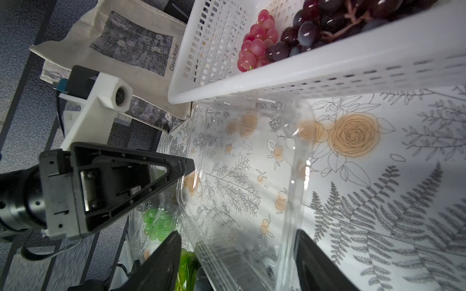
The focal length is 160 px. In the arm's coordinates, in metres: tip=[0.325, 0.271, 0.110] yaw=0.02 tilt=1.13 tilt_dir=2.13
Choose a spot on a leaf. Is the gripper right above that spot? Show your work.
Leaf: at (358, 177)
Where the gripper would land: (311, 235)
Offset right in the image ~ 0.049 m
Offset up in the image ~ 0.044 m
Image right, in the arm's axes = (cos(yaw), sin(yaw)) = (cos(0.02), sin(0.02)) = (1.000, 0.020)
Image up, in the arm's axes = (-sin(yaw), cos(yaw)) = (-0.020, 1.000)
Move = offset right * image right + offset up * image up = 0.049 * (1.000, 0.020) + 0.044 * (-0.020, 1.000) = (0.048, 0.045) m
Target = tip + move = (0.325, 0.271) + (0.048, 0.045) = (0.373, 0.316) m
Distance to move = sqrt(0.048**2 + 0.045**2) = 0.066 m
Lined up (within 0.02 m)? 0.066 >= 0.02, so no
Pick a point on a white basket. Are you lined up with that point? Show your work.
White basket: at (411, 53)
Where the gripper would land: (311, 235)
Offset right in the image ~ 0.091 m
Offset up in the image ~ 0.057 m
Image right, in the arm's axes = (cos(yaw), sin(yaw)) = (cos(0.02), sin(0.02)) = (1.000, 0.020)
Image up, in the arm's axes = (-sin(yaw), cos(yaw)) = (-0.020, 1.000)
Move = offset right * image right + offset up * image up = 0.091 * (1.000, 0.020) + 0.057 * (-0.020, 1.000) = (0.090, 0.059) m
Target = tip + move = (0.325, 0.271) + (0.090, 0.059) = (0.415, 0.330) m
Distance to move = sqrt(0.090**2 + 0.059**2) = 0.108 m
Lined up (within 0.02 m)? 0.108 >= 0.02, so no
